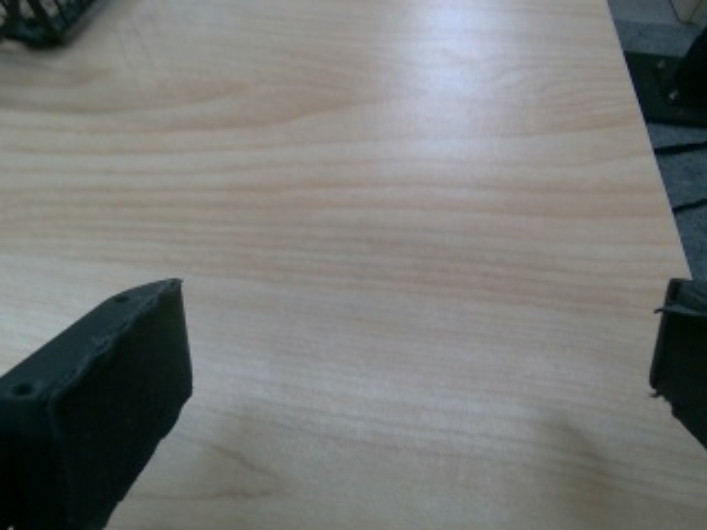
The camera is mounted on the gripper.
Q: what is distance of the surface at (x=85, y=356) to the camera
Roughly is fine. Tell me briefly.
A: The z-distance from the camera to the surface at (x=85, y=356) is 6 centimetres.
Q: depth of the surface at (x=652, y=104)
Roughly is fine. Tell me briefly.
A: The surface at (x=652, y=104) lies at roughly 120 centimetres from the camera.
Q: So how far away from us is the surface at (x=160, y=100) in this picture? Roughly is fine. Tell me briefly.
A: Seen from the camera, the surface at (x=160, y=100) lies at a depth of 18 centimetres.
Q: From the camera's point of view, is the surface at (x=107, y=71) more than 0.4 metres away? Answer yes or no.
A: no
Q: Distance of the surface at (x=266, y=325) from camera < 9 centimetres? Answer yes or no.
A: no
